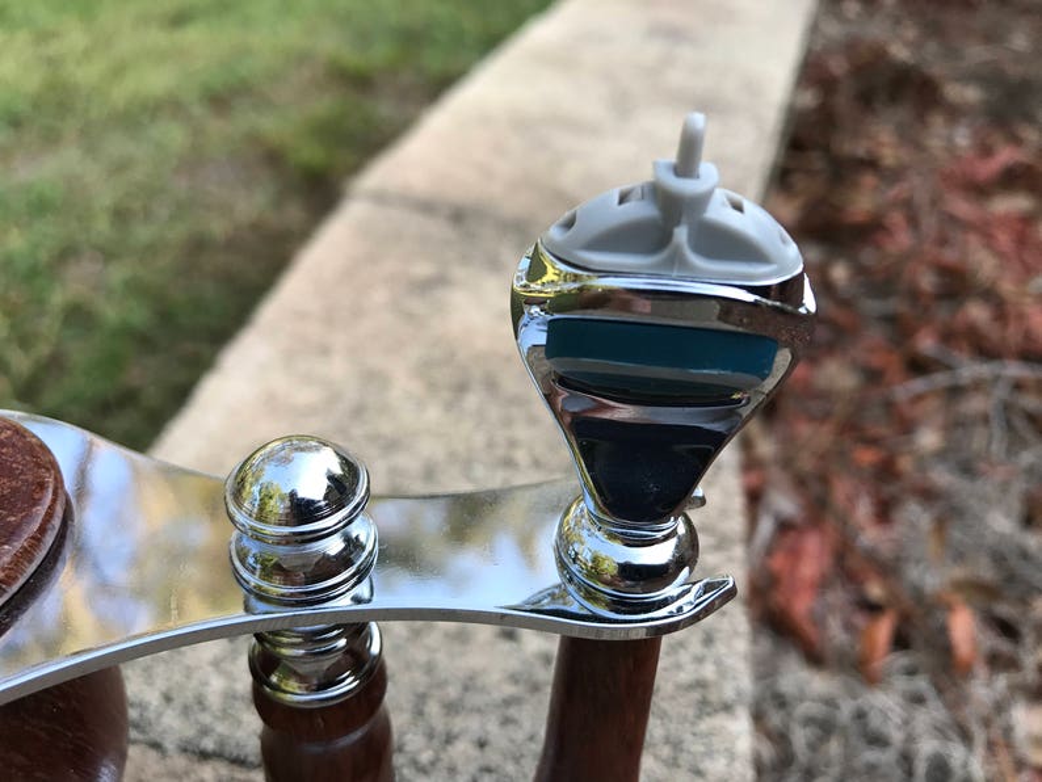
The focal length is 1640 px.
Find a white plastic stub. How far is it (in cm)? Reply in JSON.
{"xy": [677, 226], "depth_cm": 14.2}
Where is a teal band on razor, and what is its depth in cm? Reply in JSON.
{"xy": [659, 347], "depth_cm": 14.3}
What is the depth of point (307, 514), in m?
0.15
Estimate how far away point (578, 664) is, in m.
0.17
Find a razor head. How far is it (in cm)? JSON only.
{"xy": [658, 332], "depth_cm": 14.2}
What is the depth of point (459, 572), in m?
0.17
